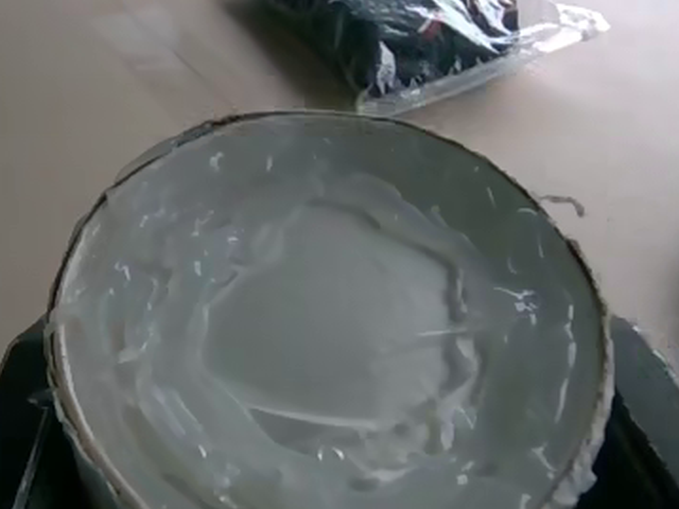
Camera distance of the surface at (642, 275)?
0.352 m
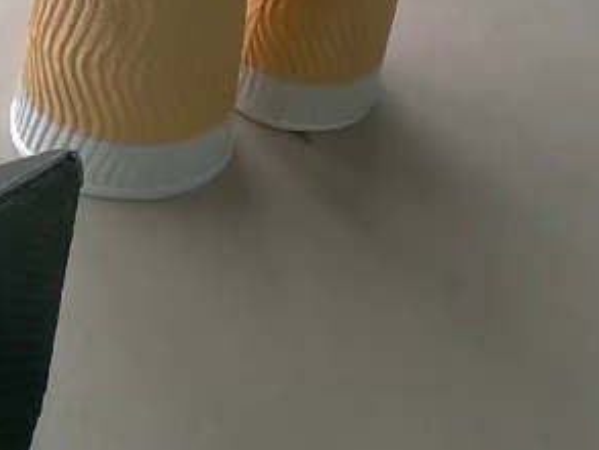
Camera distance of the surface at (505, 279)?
0.250 m
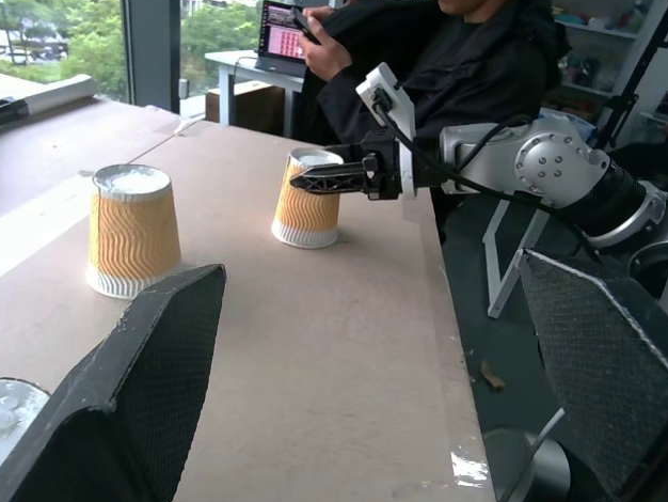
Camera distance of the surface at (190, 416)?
0.076 m
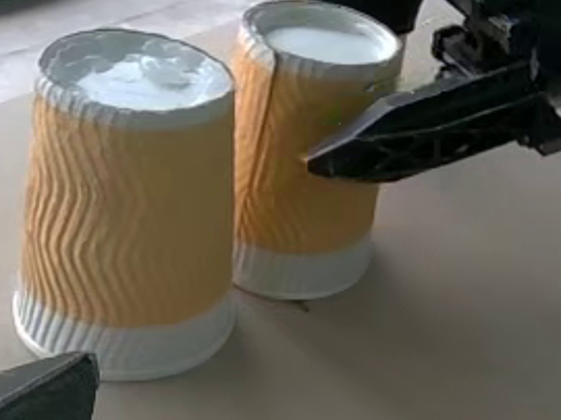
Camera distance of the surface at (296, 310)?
0.287 m
